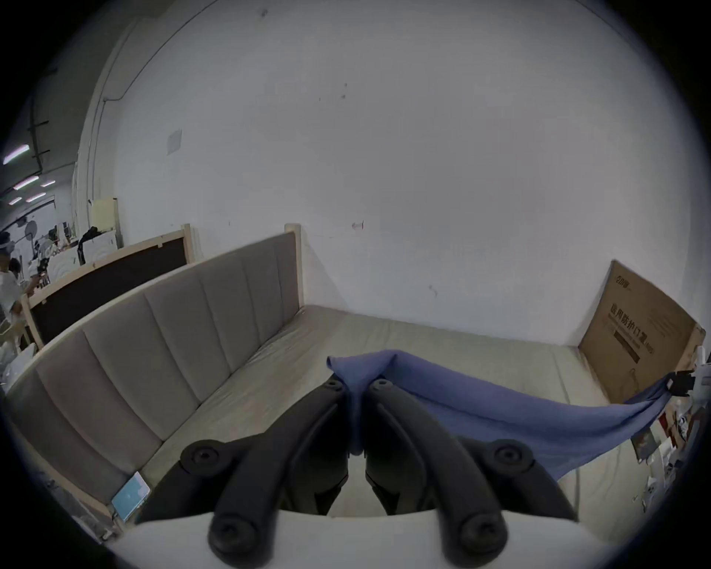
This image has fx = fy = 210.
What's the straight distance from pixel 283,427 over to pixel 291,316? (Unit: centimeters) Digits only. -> 86.4
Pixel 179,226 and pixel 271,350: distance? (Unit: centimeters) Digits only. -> 127.3
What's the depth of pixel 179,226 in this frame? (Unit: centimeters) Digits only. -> 114.0
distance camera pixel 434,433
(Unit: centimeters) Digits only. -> 5.6
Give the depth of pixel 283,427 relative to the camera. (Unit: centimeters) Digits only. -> 6.1
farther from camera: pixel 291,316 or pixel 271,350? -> pixel 291,316
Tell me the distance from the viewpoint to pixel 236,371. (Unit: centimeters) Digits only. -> 56.7
